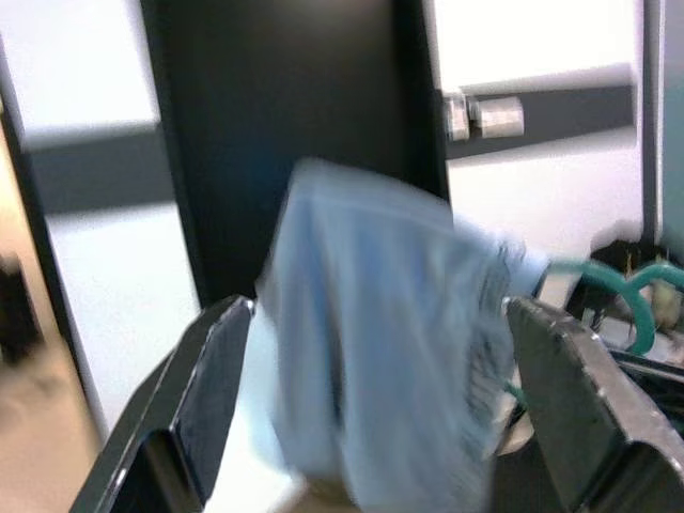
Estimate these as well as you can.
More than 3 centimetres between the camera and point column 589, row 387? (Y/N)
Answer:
Y
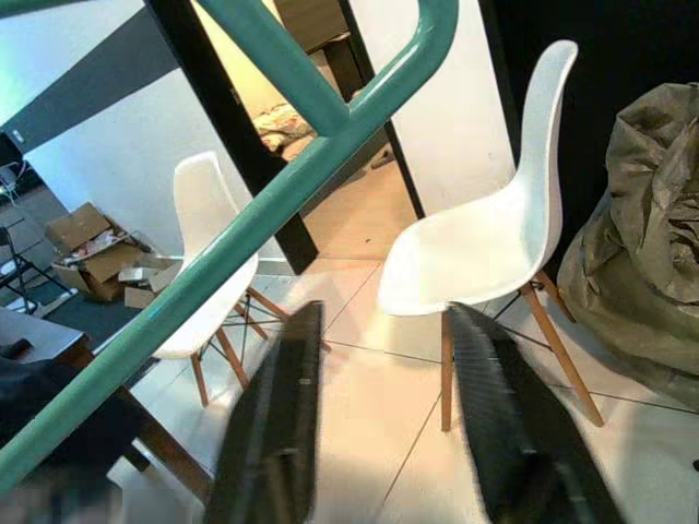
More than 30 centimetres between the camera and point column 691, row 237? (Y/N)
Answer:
Y
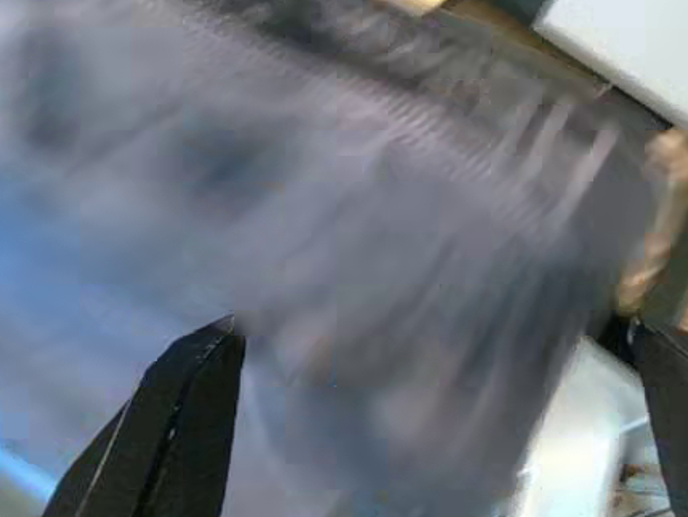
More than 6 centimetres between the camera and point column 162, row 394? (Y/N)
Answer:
Y
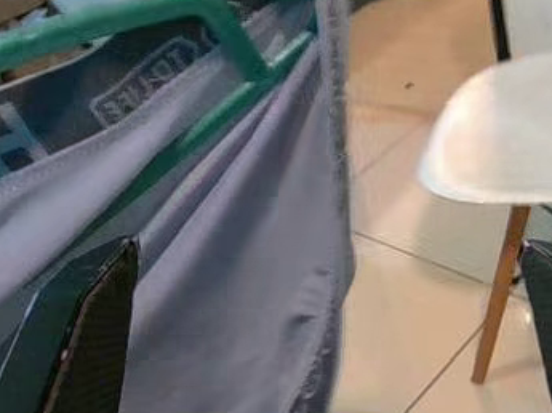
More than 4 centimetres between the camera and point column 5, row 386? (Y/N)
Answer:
Y
